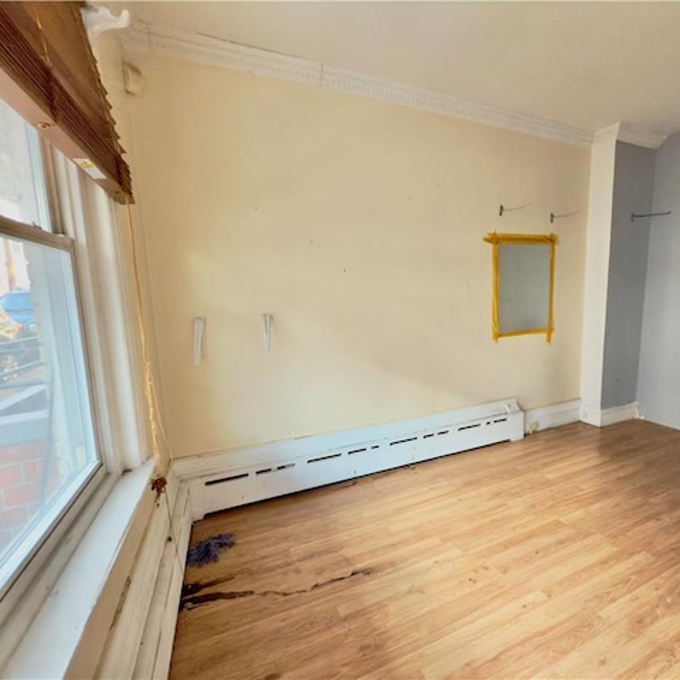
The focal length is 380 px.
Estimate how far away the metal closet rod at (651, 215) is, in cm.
333.2
